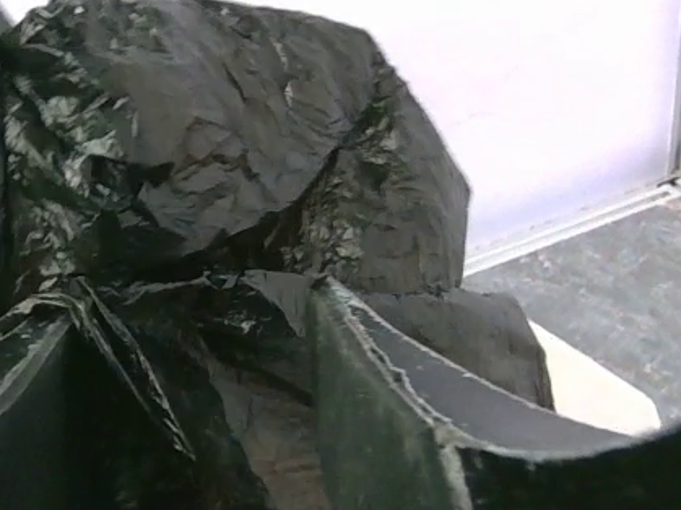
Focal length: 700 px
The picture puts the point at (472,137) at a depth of 85.3cm.
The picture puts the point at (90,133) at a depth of 12.3cm.
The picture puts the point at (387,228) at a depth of 17.3cm.
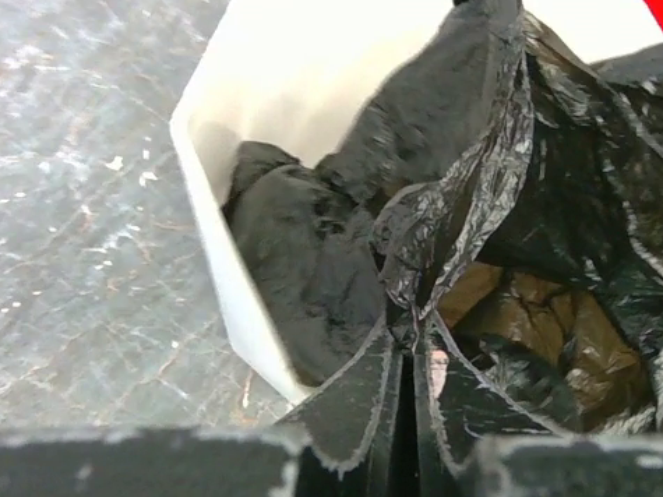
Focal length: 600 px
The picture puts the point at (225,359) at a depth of 45.0cm.
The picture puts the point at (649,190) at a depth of 19.7cm.
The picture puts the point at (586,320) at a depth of 21.0cm.
